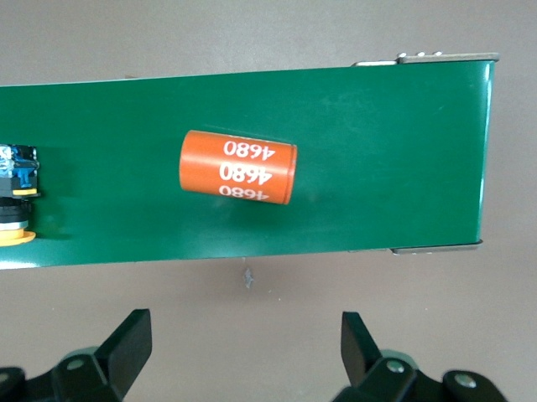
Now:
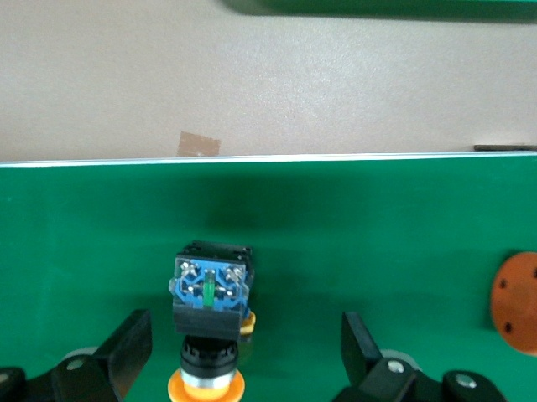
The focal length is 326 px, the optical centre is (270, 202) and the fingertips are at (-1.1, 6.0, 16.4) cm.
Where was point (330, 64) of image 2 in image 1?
[229, 23]
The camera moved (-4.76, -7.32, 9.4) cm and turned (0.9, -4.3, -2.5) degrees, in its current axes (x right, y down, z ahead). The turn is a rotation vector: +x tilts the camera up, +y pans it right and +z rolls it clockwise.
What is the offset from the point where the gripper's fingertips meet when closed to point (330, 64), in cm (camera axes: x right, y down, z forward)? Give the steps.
In image 1: (229, 23)
Lens distortion: small
Without the rotation = (229, 23) rotated by (-0.9, 4.3, 2.5) degrees = (262, 30)
Disparity in x = 262 - 330 = -68 px
Pixels from centre = 262 - 270 = -8 px
Depth = (focal length * move right - pixels from centre * move ahead) / disparity = (326 * (-4.76) - (-8) * 9.4) / (-68) = (-1551.76 - (-75.2)) / (-68) = -1476.56 / (-68) = 21.7 cm
Right of the camera = (x - centre x) * depth / focal length = (330 - 270) * 21.7 / 326 = 4.0 cm
Down from the camera = (y - centre y) * depth / focal length = (64 - 202) * 21.7 / 326 = -9.2 cm
Offset = (right, down, depth) - fingertips = (4.0, -9.2, 21.7) - (-1.1, 6.0, 16.4) = (5.1, -15.2, 5.3) cm
Would the fingertips close on that exact spot? no
